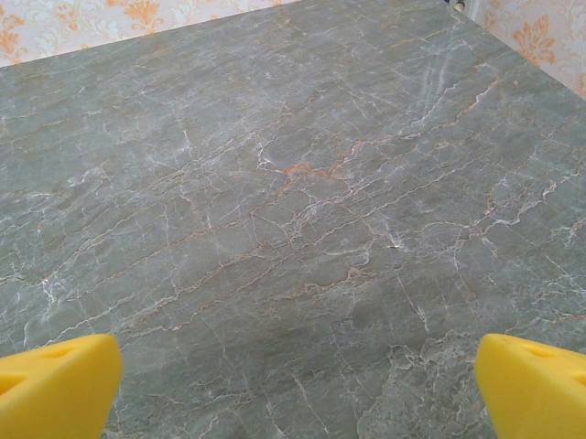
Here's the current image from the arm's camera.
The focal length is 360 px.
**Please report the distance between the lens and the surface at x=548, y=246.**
17.7 cm

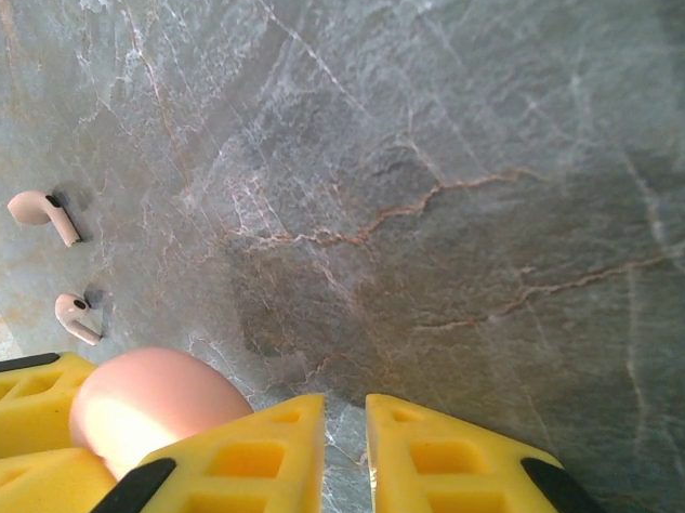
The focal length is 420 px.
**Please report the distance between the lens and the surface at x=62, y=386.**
11.6 cm

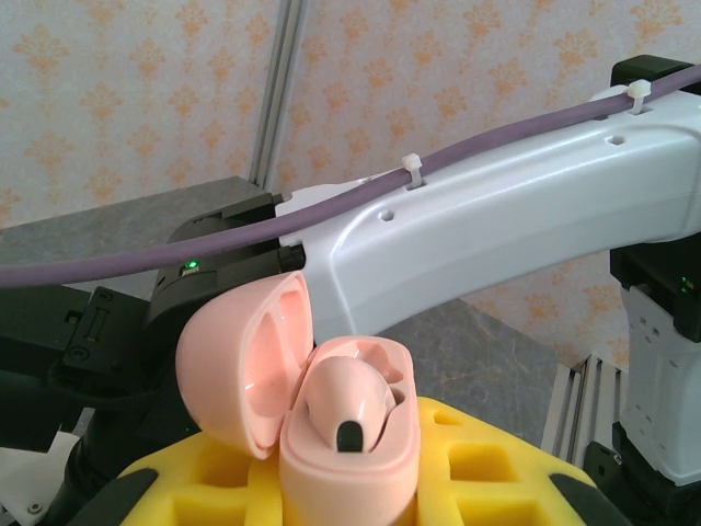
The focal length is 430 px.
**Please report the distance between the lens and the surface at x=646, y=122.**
16.6 cm

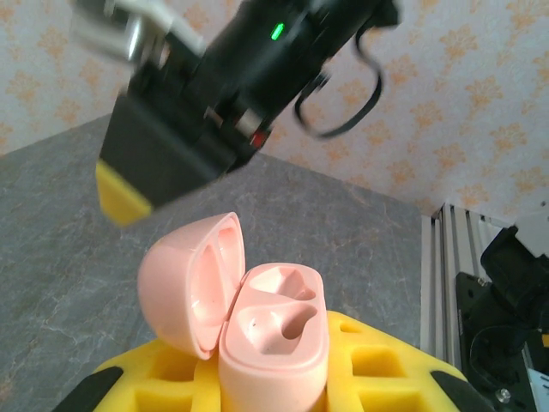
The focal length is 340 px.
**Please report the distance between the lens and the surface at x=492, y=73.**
55.3 cm

